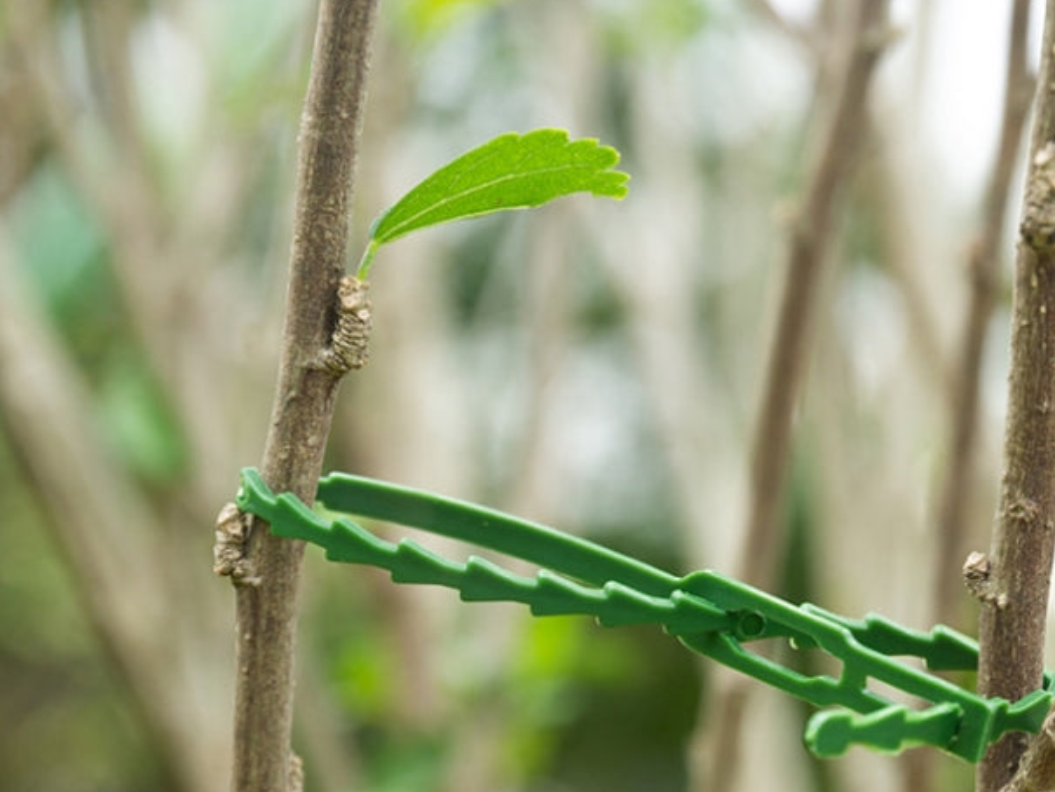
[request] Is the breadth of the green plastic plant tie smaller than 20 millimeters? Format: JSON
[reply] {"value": true}
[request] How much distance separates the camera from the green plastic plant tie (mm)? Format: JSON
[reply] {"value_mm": 255}
